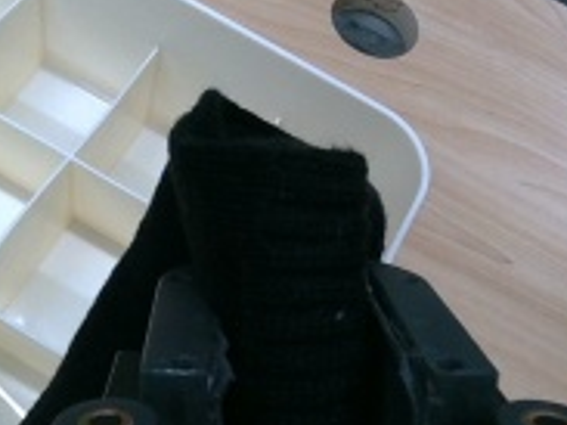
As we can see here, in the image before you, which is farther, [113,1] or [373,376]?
[113,1]

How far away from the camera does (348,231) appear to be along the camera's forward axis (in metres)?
0.085

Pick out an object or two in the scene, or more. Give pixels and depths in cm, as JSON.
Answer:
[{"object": "folded black cloth", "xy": [277, 231], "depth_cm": 8.3}]

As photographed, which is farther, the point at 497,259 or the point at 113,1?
the point at 497,259

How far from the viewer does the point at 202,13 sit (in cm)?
25.7

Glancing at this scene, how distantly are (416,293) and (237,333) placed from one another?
0.026 metres

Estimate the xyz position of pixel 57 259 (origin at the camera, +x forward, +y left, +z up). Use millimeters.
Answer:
(274, 95, -19)

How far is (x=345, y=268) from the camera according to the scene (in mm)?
85

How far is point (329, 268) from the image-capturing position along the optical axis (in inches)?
3.32

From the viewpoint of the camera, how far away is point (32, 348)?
0.225m

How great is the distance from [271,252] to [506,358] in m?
0.251

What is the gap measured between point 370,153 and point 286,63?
1.82 inches

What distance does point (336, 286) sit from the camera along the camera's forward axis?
8.4cm

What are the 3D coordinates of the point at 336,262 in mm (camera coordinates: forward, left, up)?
(85, -6, -6)

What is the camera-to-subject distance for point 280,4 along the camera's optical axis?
370mm

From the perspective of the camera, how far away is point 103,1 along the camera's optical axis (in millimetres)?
273

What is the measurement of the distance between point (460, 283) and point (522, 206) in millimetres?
59
